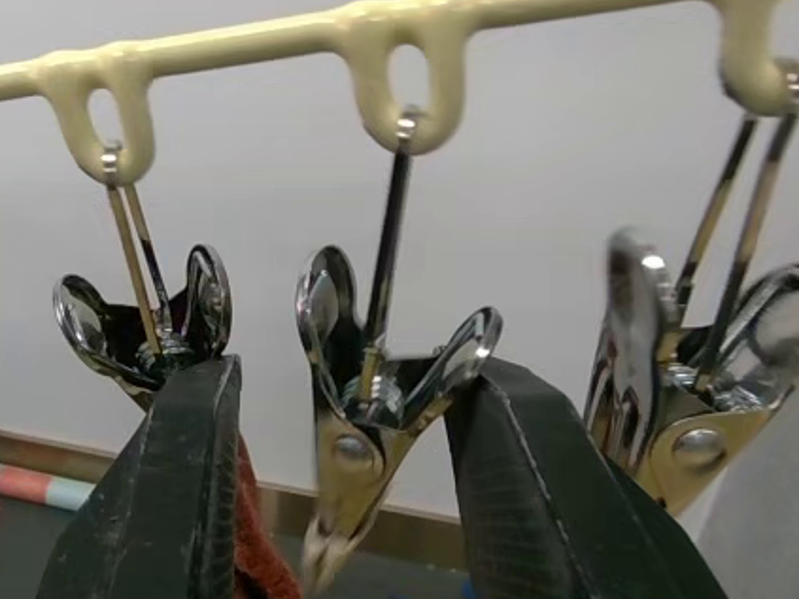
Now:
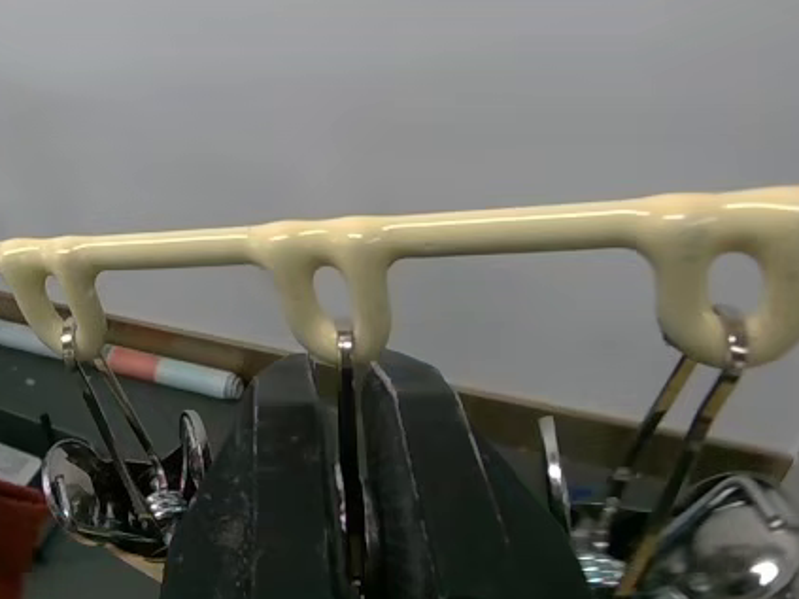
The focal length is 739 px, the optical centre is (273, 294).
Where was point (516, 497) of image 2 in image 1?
on the gripper
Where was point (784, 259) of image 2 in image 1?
on the gripper
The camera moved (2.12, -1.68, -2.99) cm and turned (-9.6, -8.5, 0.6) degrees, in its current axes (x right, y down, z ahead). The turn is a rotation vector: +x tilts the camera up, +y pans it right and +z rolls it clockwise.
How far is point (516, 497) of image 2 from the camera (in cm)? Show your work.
Match in image 1: it moves with the camera, so can't triangulate
Depth ≈ 6.7 cm
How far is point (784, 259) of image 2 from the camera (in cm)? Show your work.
Match in image 1: it moves with the camera, so can't triangulate
Depth ≈ 7.7 cm
